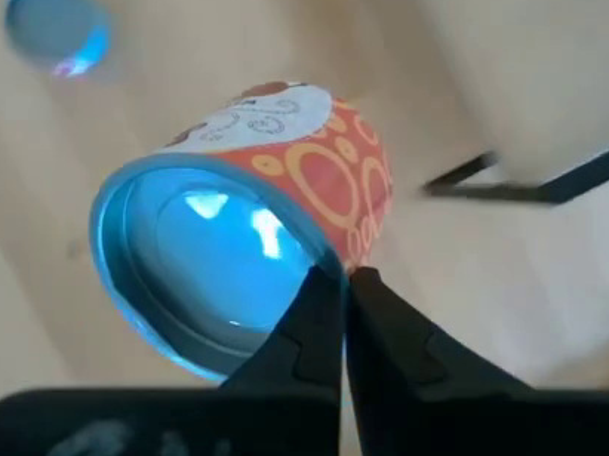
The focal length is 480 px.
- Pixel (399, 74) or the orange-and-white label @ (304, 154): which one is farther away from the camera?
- pixel (399, 74)
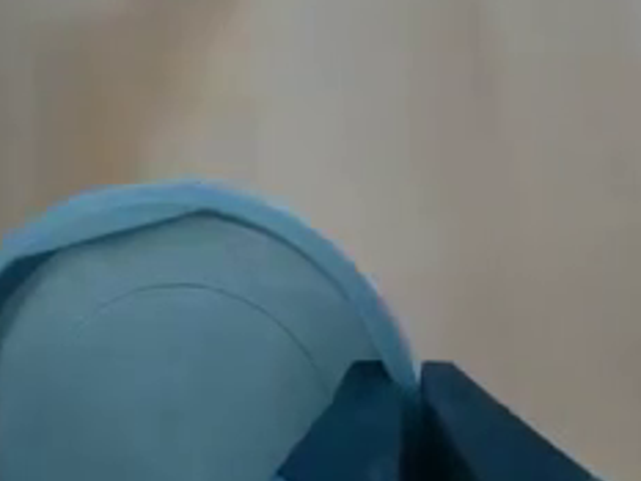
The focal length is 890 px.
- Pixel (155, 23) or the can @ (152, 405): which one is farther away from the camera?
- pixel (155, 23)
